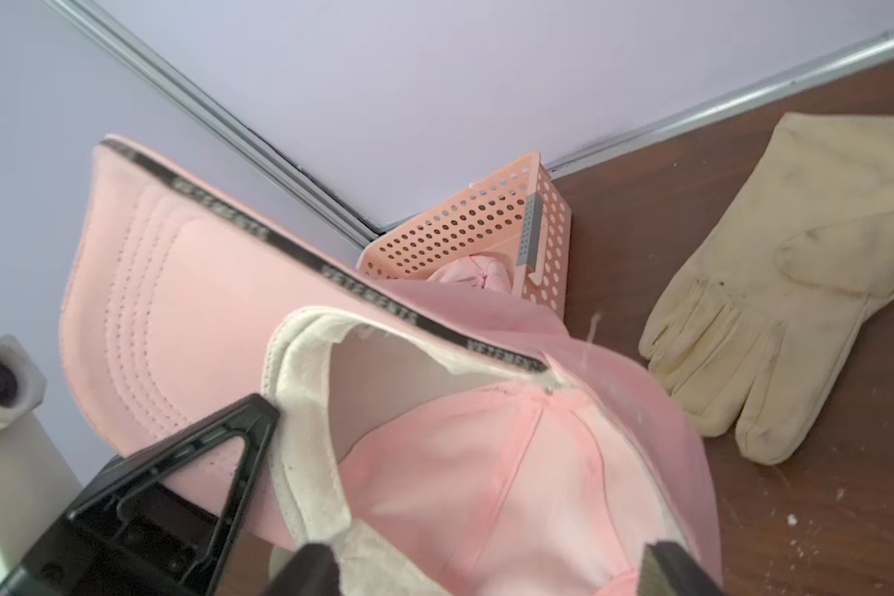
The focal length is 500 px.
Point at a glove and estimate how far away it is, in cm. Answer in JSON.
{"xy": [812, 264], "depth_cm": 33.0}
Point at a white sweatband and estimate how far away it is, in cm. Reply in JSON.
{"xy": [313, 451], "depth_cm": 21.9}
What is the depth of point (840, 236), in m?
0.326
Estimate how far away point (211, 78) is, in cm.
70.0
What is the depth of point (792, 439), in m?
0.288
